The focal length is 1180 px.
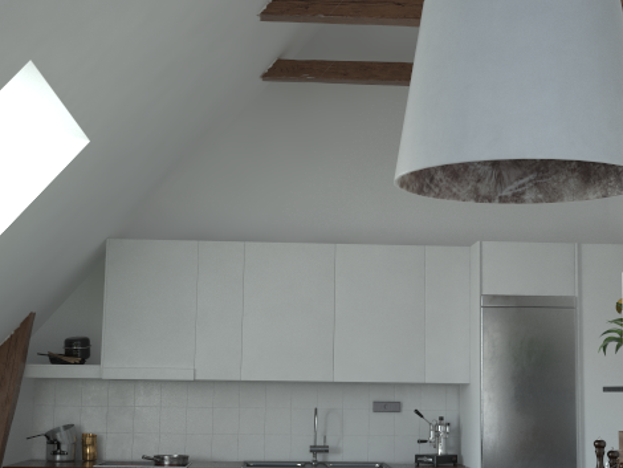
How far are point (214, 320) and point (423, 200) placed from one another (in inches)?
68.8

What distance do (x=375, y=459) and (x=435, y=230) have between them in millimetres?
1643

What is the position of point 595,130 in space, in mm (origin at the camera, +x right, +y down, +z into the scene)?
(702, -255, 2873)

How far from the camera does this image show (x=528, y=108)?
286cm

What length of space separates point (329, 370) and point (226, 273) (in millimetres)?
926

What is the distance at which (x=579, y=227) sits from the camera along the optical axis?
833 cm

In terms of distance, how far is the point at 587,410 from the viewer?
7413 millimetres

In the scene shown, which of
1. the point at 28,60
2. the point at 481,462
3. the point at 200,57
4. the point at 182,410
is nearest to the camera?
the point at 28,60

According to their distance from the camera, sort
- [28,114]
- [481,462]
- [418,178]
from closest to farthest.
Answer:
[418,178] → [28,114] → [481,462]

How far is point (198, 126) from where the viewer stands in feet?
24.7

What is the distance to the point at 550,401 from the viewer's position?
7379 mm

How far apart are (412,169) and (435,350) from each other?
4823mm

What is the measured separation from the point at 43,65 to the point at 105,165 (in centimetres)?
186

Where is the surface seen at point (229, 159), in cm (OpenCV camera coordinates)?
(-57, -53, 832)

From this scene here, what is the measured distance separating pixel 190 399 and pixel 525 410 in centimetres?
229

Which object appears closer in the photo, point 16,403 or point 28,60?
point 28,60

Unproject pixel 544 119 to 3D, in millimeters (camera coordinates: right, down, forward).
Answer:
(570, -279, 2852)

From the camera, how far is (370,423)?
810 cm

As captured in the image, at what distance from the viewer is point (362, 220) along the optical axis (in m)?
8.28

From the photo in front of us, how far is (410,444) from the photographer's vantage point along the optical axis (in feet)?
26.5

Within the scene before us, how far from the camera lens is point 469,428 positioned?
769cm

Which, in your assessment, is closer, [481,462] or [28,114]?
[28,114]
